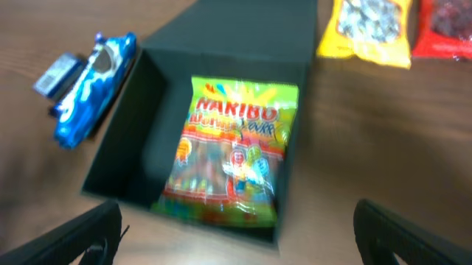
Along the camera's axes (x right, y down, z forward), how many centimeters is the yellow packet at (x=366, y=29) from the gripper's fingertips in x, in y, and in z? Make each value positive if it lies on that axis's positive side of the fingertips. [17.5, -16.9, 21.8]
